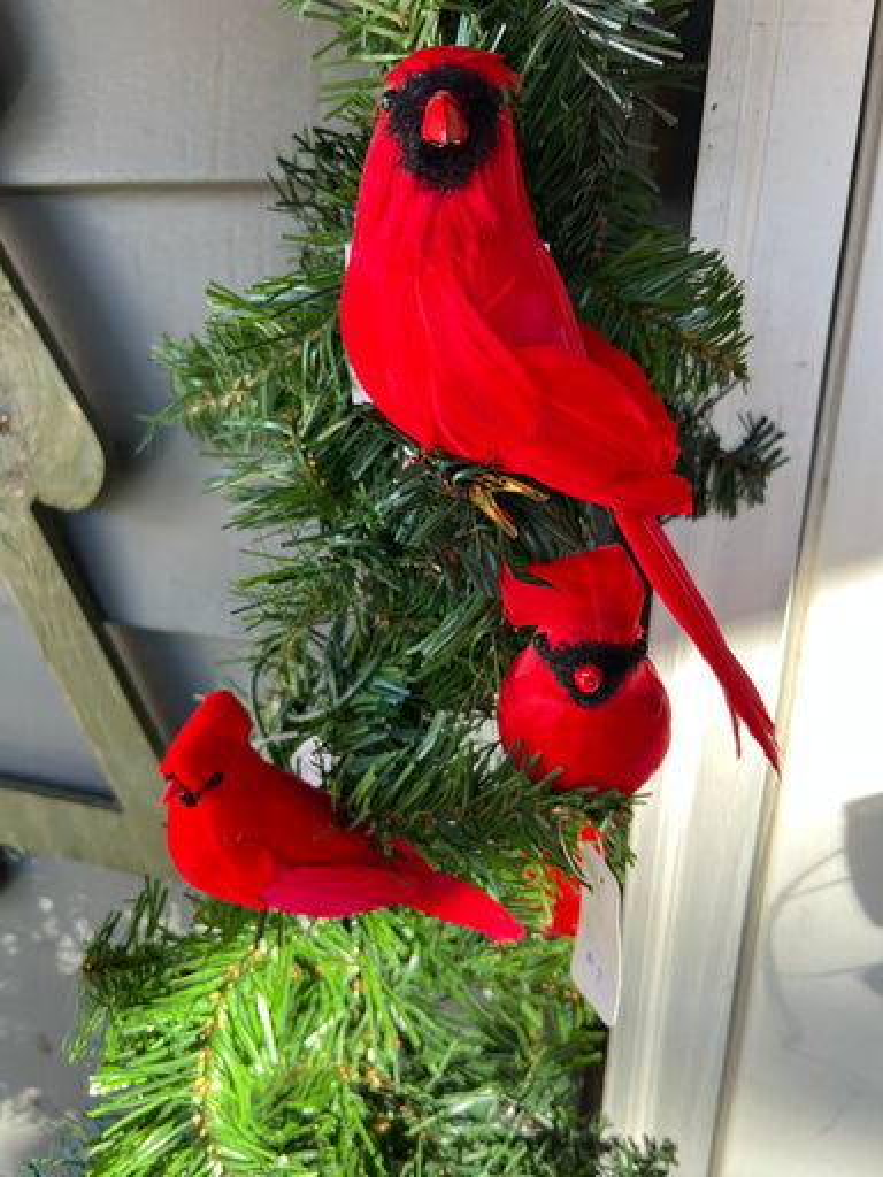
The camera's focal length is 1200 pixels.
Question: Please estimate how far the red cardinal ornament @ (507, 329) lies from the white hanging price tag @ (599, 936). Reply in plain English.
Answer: A string stretched from the red cardinal ornament @ (507, 329) to the white hanging price tag @ (599, 936) would measure 6.8 inches.

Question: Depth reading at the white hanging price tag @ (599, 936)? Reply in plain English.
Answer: The white hanging price tag @ (599, 936) appears at a camera distance of 13.2 inches.

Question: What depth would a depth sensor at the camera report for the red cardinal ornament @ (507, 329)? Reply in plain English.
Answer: Judging by eye, the red cardinal ornament @ (507, 329) is 10.4 inches from the camera.

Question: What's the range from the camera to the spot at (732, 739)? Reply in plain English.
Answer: The spot at (732, 739) appears at a camera distance of 18.5 inches.

